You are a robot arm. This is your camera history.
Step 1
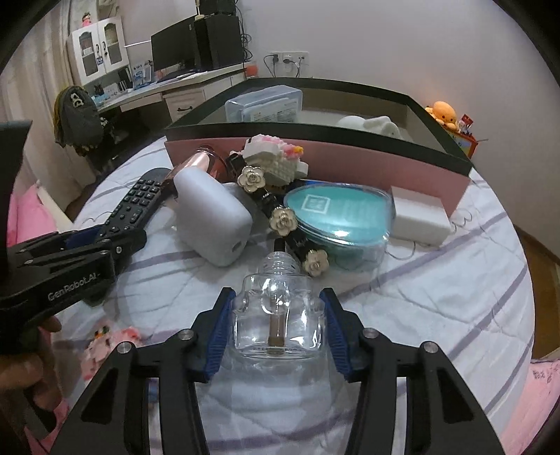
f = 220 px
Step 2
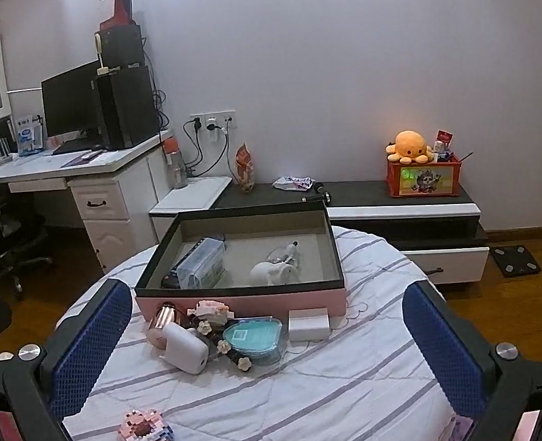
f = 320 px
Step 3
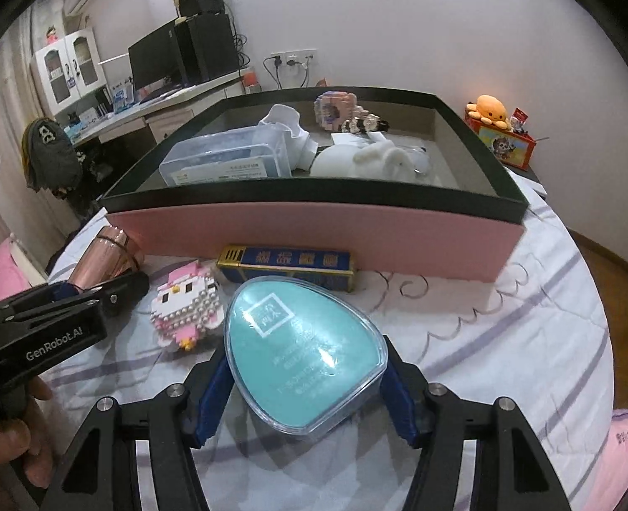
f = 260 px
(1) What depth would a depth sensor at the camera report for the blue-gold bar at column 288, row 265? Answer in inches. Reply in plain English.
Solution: The distance from the camera to the blue-gold bar at column 288, row 265 is 5.4 inches.
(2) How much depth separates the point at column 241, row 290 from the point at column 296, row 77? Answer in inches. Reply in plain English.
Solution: Relative to the point at column 241, row 290, the point at column 296, row 77 is further back by 39.4 inches.
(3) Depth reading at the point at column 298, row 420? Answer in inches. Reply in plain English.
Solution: Looking through the camera, the point at column 298, row 420 is about 2.8 inches away.
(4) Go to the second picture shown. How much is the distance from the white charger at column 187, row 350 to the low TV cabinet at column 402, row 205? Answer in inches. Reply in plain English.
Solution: The actual distance between the white charger at column 187, row 350 and the low TV cabinet at column 402, row 205 is close to 46.5 inches.
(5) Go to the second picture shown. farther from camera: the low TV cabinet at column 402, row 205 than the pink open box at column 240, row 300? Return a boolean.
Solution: True
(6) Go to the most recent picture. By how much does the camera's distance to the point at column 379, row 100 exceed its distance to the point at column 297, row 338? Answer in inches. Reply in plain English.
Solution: The extra depth of the point at column 379, row 100 over the point at column 297, row 338 is 7.0 inches.
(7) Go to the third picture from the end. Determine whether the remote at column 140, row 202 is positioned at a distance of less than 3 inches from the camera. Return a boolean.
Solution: False
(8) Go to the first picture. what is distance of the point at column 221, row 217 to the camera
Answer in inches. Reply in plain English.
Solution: Along the camera's viewing axis, the point at column 221, row 217 is 4.6 inches out.
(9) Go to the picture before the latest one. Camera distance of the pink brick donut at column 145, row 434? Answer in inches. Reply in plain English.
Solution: Judging by eye, the pink brick donut at column 145, row 434 is 10.2 inches from the camera.
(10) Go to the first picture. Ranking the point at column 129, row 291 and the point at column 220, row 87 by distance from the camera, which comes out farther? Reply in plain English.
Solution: Between the point at column 129, row 291 and the point at column 220, row 87, the greater distance from the camera belongs to the point at column 220, row 87.
